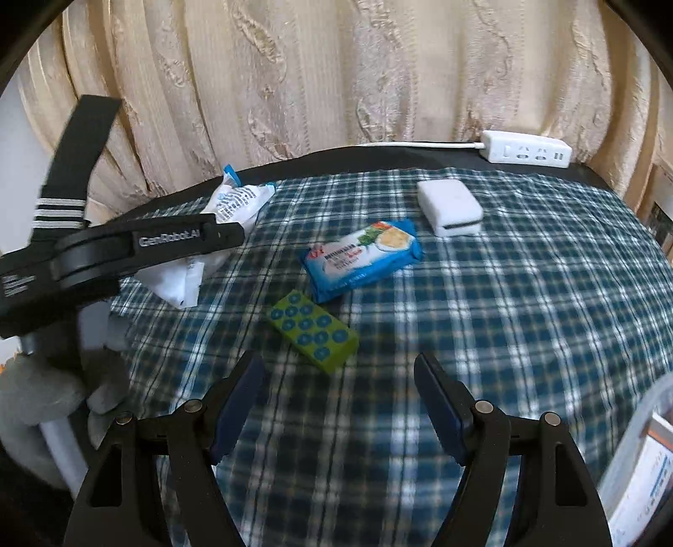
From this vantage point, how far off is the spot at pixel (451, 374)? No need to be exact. 0.14 meters.
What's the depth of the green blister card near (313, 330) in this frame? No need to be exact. 0.16 meters.
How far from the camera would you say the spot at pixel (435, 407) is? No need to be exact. 0.08 meters.
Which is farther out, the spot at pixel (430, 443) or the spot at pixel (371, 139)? The spot at pixel (371, 139).
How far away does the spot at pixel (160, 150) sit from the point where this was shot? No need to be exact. 0.35 meters.
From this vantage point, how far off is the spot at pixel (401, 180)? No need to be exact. 0.29 meters.
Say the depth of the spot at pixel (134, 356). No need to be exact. 0.19 meters.
